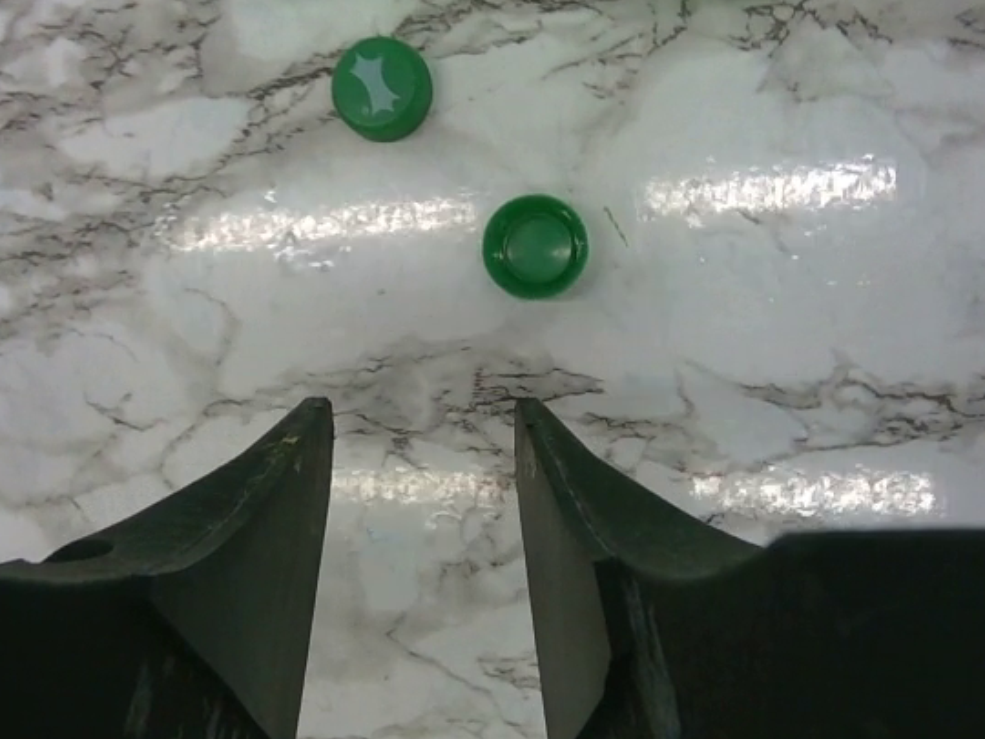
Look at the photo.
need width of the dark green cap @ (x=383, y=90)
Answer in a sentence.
From the image, the width of the dark green cap @ (x=383, y=90) is estimated at 3.0 centimetres.
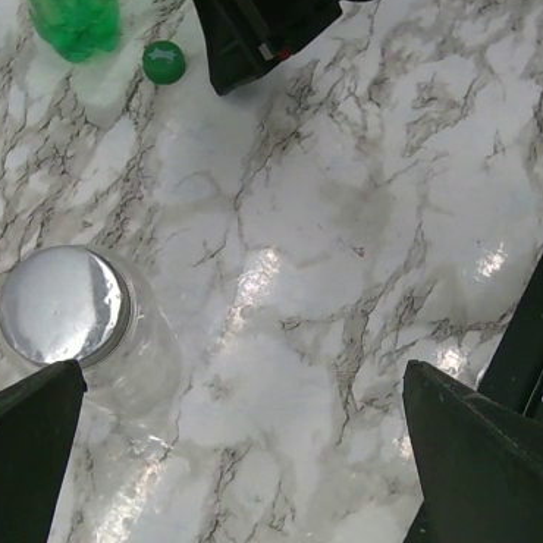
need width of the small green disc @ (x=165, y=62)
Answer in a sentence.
From the image, the width of the small green disc @ (x=165, y=62) is estimated at 3.0 centimetres.
